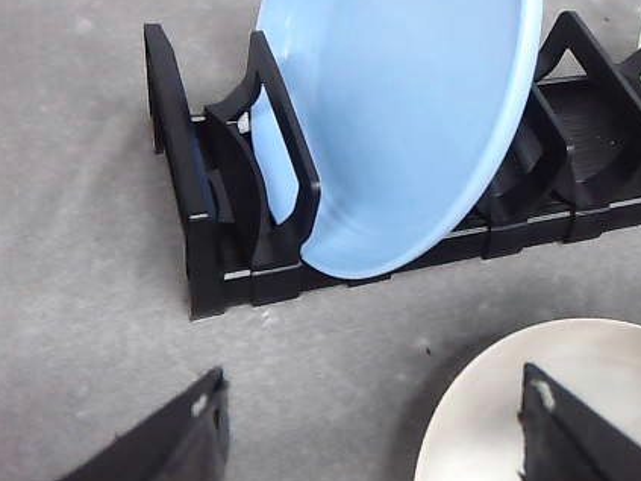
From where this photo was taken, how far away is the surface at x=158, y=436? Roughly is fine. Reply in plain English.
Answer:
The estimated depth of the surface at x=158, y=436 from the camera is 10 centimeters.
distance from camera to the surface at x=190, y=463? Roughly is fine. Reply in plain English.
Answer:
The camera is separated from the surface at x=190, y=463 by 10 centimeters.
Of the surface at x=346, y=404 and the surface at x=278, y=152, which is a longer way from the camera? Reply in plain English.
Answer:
Out of the surface at x=346, y=404 and the surface at x=278, y=152, the one further from the camera is the surface at x=278, y=152.
